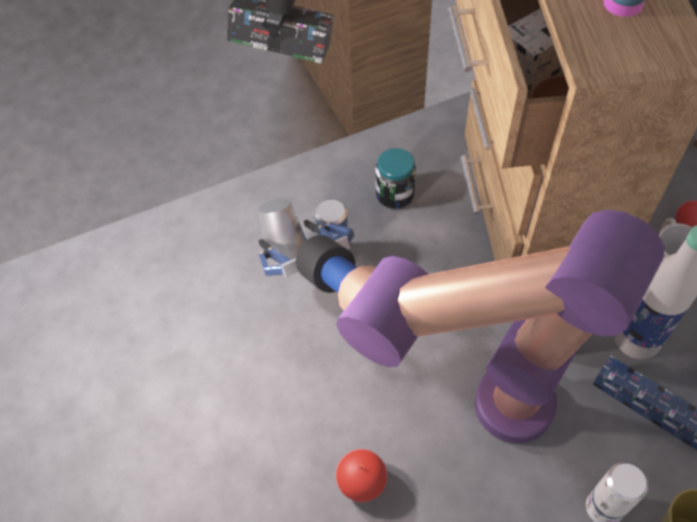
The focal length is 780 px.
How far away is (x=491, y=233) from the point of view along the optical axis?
1351mm

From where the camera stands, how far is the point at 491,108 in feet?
3.44

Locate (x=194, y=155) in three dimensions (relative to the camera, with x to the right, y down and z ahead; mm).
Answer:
(-511, -350, 2590)

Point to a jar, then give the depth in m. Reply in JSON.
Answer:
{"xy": [395, 178], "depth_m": 1.353}

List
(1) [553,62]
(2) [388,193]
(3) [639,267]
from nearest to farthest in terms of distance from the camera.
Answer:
1. (3) [639,267]
2. (1) [553,62]
3. (2) [388,193]

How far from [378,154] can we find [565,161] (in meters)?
0.56

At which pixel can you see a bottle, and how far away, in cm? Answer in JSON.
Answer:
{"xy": [666, 297], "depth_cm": 109.6}

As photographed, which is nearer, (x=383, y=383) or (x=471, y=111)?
(x=383, y=383)

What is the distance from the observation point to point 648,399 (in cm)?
116.4

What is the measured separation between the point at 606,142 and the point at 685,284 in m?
0.26

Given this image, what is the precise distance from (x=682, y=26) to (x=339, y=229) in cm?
54.0

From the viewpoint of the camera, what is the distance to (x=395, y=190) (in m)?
1.38

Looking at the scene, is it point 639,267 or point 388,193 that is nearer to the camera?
point 639,267

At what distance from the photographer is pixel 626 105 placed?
2.988 ft

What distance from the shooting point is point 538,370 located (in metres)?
1.00

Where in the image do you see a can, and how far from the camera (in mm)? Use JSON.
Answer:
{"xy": [617, 493], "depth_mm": 1005}

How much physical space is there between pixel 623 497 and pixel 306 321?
56.5 cm

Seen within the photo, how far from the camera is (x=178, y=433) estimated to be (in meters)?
1.21

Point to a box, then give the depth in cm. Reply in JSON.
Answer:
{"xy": [293, 35], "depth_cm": 148.5}

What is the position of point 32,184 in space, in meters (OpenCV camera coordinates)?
(-1.025, -0.248, 2.543)

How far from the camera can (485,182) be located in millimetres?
1351
